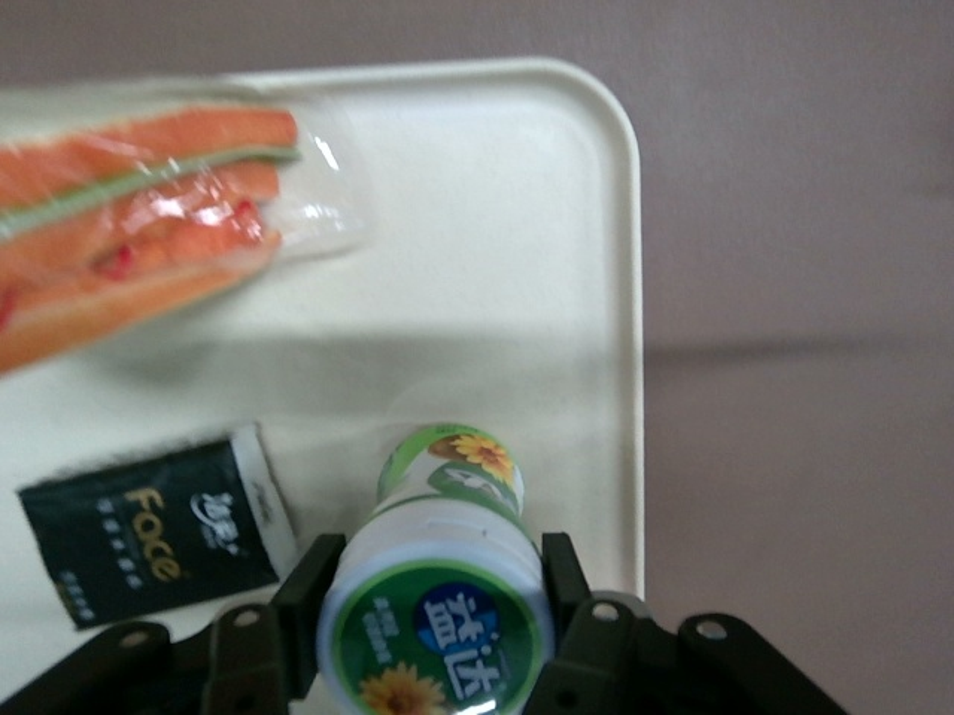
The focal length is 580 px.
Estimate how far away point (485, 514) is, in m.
0.134
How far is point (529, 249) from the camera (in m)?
0.202
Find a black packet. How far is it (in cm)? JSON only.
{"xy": [155, 525], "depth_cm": 18.4}
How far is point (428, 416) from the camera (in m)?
0.212
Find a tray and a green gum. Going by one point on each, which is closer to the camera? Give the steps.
Tray: pixel (494, 224), depth ≈ 20.0 cm
Green gum: pixel (441, 505), depth ≈ 13.4 cm
Compare the depths: 13.4 < 20.0
Answer: green gum
